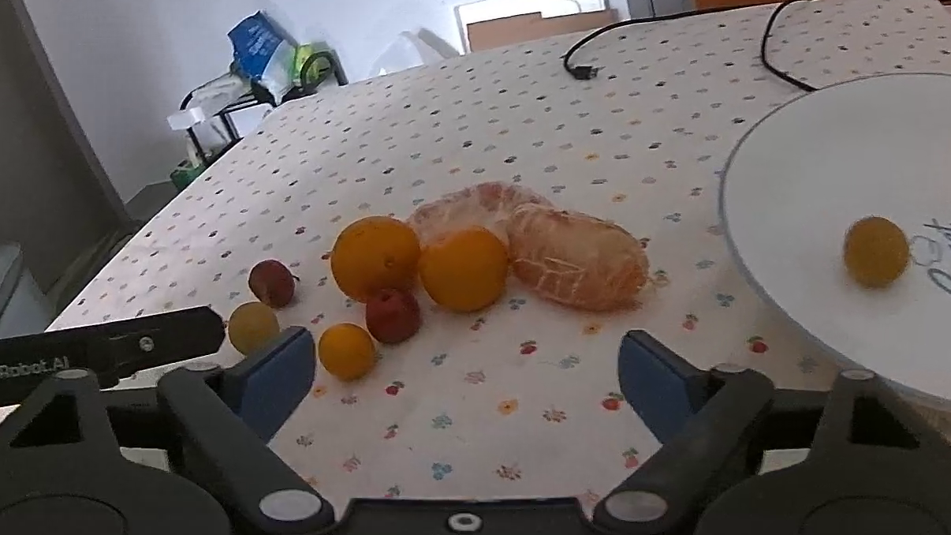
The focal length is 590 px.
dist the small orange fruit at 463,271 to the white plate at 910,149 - 9 inches.
